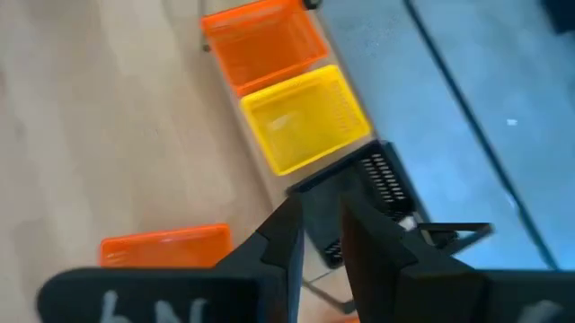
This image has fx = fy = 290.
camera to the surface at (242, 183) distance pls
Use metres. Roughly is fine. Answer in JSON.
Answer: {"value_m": 0.46}
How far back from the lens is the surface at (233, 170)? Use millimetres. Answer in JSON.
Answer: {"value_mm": 456}
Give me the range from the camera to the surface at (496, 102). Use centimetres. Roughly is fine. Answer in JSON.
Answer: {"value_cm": 174}
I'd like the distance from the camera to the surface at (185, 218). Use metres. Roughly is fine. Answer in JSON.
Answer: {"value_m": 0.42}
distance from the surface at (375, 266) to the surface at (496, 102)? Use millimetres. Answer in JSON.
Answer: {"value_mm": 2117}
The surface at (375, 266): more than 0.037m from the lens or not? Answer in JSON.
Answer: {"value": true}
